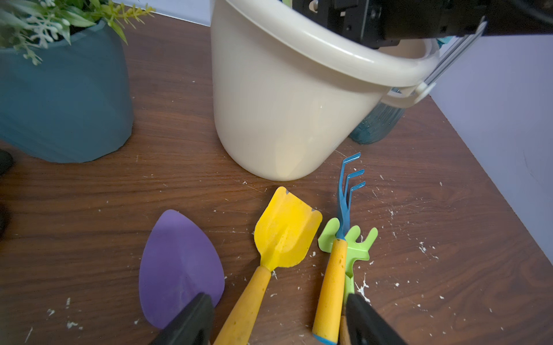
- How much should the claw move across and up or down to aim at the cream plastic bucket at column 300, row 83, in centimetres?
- 1.7 centimetres right and 8.7 centimetres up.
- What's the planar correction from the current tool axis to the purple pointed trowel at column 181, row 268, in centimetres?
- Shift 9.4 centimetres left and 6.8 centimetres down.
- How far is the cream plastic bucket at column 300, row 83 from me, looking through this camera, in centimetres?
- Its depth is about 13.5 centimetres.
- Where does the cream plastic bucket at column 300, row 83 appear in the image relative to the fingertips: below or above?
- The cream plastic bucket at column 300, row 83 appears above the fingertips in the image.
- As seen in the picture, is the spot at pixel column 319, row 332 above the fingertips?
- No.
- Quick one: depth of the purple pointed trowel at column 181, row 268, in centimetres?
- About 19.3 centimetres.
